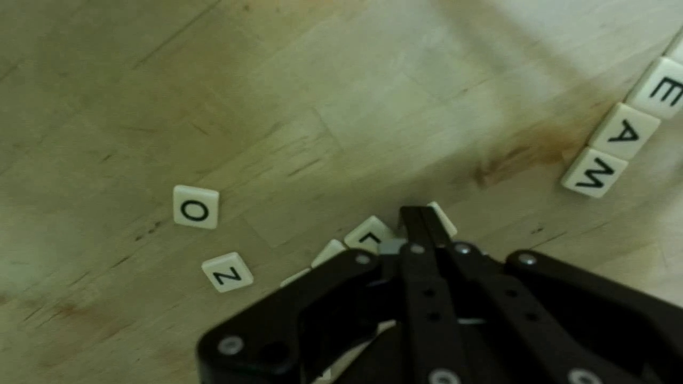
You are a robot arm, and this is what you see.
Q1. Using depth, how far is the point at x=638, y=207 from the point at x=339, y=279?
[A] 15 cm [B] 7 cm
A1. A

Q2. Who is nearer to the camera, the point at x=340, y=86 or the point at x=339, y=279?
[A] the point at x=340, y=86 [B] the point at x=339, y=279
A2. B

Q3. From where this photo was taken, how far away is the point at x=638, y=207?
[A] 75 cm [B] 36 cm [C] 17 cm
A3. C

Q4. Is the gap between the camera and the point at x=267, y=339 smaller than 4 cm?
[A] Yes [B] No
A4. B

